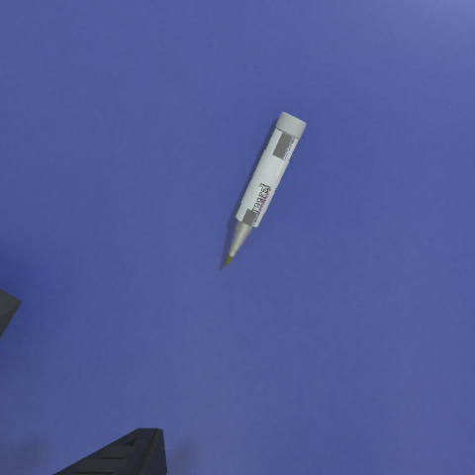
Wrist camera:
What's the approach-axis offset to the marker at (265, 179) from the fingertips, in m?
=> Approx. 0.182 metres.
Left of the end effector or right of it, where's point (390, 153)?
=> Right.
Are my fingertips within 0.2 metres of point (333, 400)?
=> Nope.
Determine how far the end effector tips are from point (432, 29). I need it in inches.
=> Approx. 9.7 inches.
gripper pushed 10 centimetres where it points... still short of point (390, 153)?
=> Yep.
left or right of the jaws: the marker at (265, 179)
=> Left.
